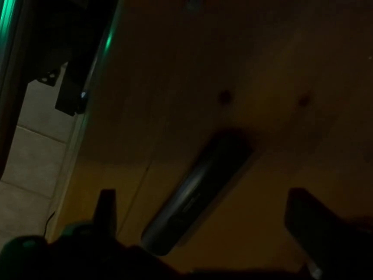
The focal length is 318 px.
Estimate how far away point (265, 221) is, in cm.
38.4
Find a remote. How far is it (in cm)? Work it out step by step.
Pixel: (187, 204)
Opposite edges: (180, 182), (209, 205)
Apparent size = sqrt((209 - 180)^2 + (205 - 182)^2) = 37 px
Physical size ≈ 4.0 cm
Distance = focal length * physical size / apparent size = 318 * 4.0 / 37 = 34.4 cm
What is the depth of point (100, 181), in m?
0.38
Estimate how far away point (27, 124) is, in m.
1.43
